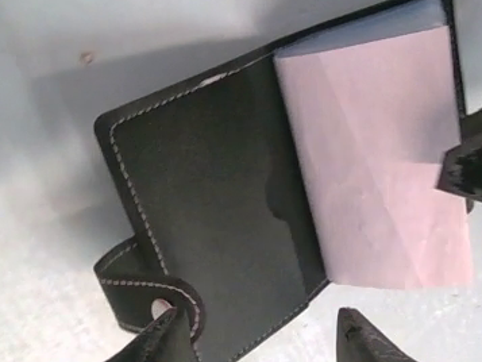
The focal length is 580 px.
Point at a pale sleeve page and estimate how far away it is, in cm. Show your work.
Position in the image: (381, 156)
Opposite edges: (356, 20), (422, 287)
Span in pixels = sqrt((422 - 356)^2 + (287 - 20)^2) = 275 px
Physical span ≈ 10.2 cm
Depth = focal length * physical span / span in pixels = 580 * 10.2 / 275 = 21.5 cm
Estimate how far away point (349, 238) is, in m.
0.223
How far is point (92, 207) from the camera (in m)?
0.202
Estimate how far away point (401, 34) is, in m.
0.194
